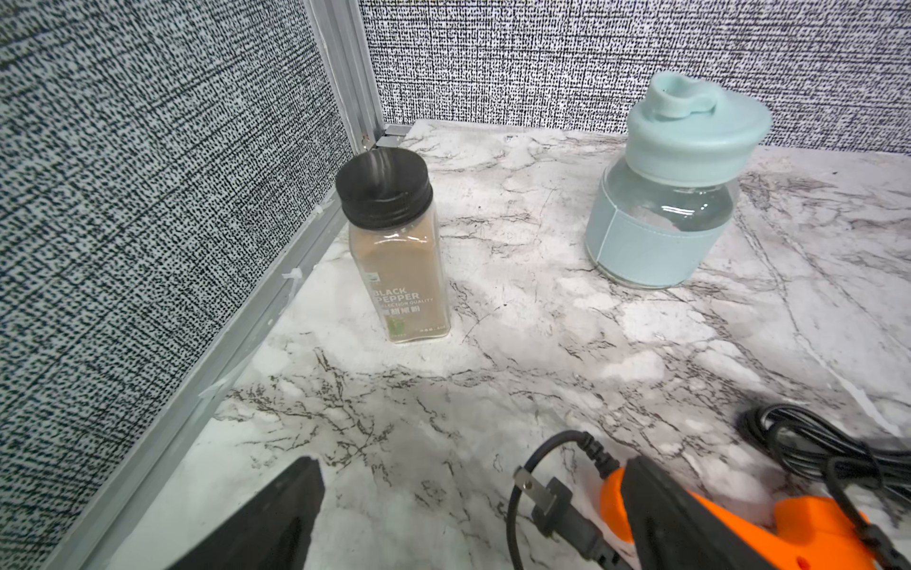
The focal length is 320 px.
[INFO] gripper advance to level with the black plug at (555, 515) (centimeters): 1.2
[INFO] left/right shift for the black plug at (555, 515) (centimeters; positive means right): +3.5
